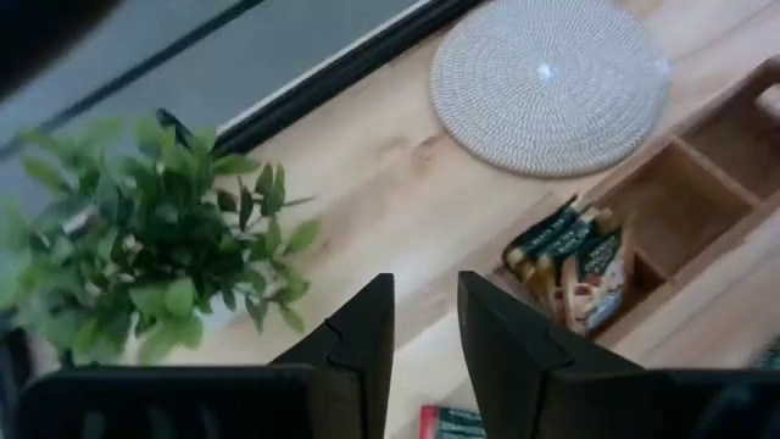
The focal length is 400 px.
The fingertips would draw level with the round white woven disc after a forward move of 10.6 in.
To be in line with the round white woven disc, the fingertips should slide 5.0 in right.
